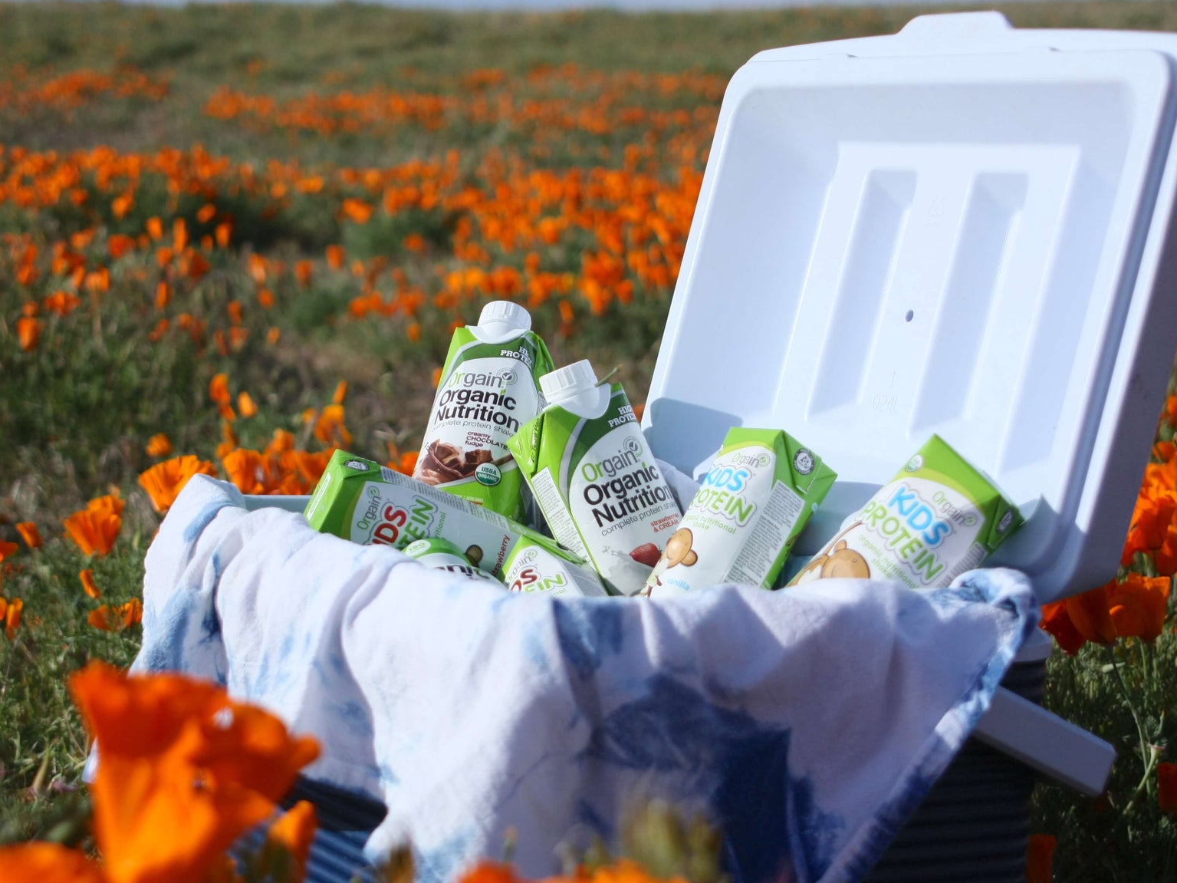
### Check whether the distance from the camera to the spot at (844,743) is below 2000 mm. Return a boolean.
true

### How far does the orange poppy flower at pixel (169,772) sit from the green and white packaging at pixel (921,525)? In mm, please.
500

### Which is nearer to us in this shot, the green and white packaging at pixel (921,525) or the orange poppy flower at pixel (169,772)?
orange poppy flower

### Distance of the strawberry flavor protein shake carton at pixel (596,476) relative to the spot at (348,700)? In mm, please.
262

